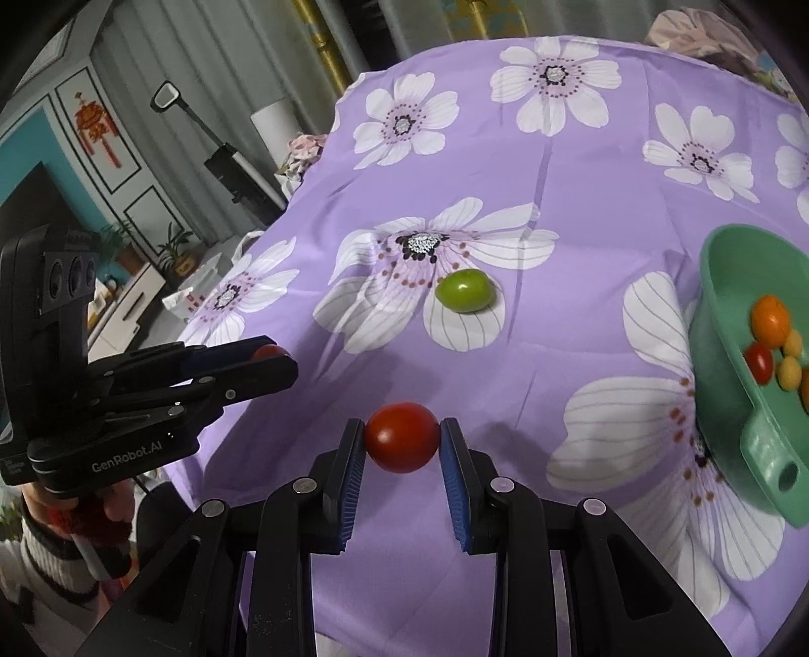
Query: Would tapping the purple flowered cloth at (574, 170) from the left move it closer to the middle of the image?
Result: no
Query: Which side of the purple flowered cloth at (574, 170) do I nudge, left or right, so it ends up farther from the middle of the image?
Result: left
